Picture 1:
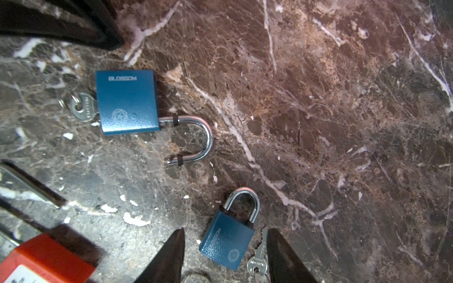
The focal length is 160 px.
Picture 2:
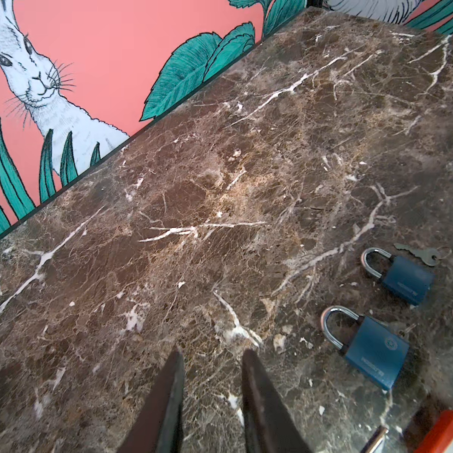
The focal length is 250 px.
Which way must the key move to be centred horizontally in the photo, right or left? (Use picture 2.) left
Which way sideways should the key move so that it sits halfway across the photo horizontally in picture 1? right
